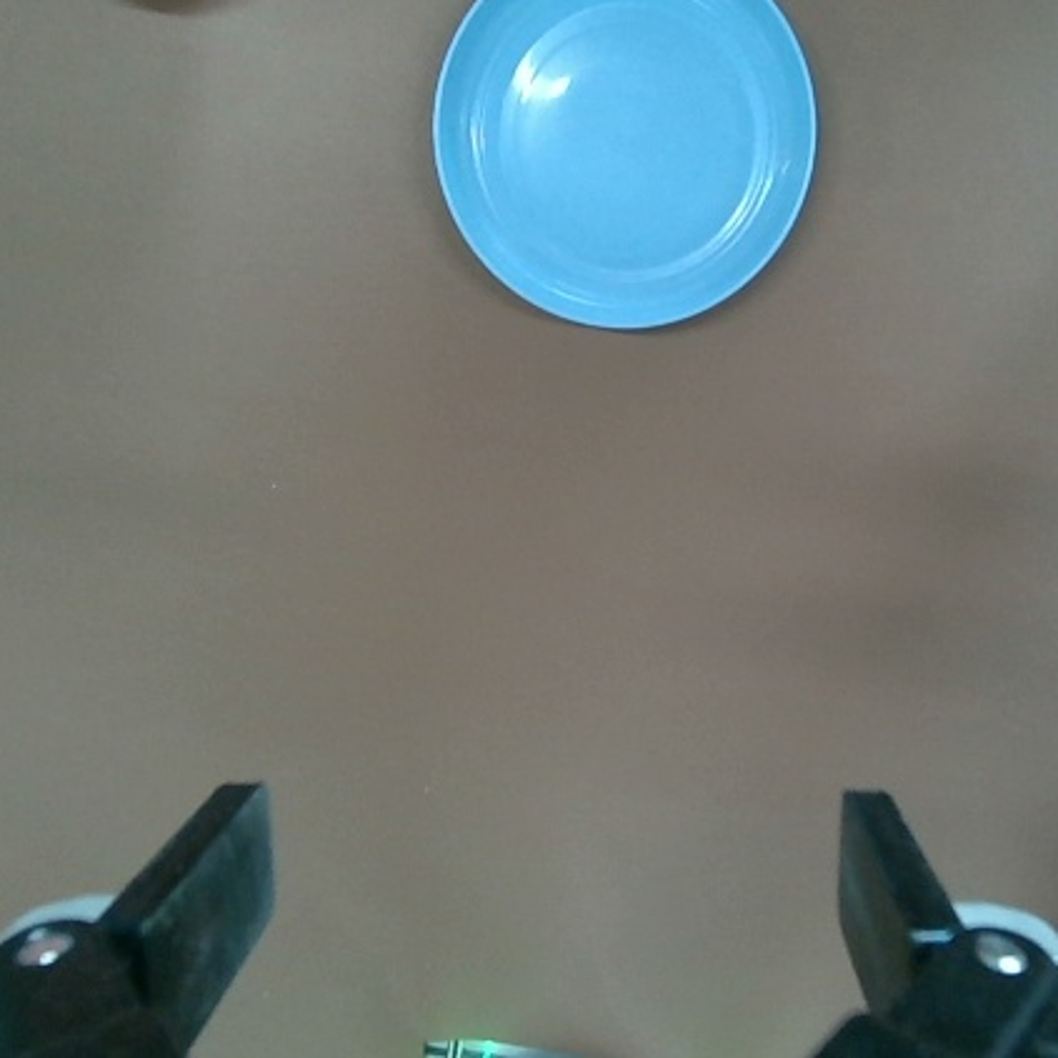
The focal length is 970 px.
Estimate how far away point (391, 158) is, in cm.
53.2
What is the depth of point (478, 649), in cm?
60.2
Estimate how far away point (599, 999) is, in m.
0.67
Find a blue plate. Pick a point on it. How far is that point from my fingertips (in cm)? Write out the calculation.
Where the fingertips would meet: at (565, 814), depth ≈ 16.4 cm
Blue plate: at (626, 108), depth ≈ 51.8 cm
Ahead = object depth - fingertip depth = 51.8 - 16.4 = 35.4 cm
Right of the fingertips ≈ 0.9 cm
Down from the fingertips ≈ -24.9 cm
Straight-line distance = sqrt(ahead^2 + right^2 + down^2) = sqrt(35.4^2 + 0.9^2 + (-24.9)^2) = 43.3 cm
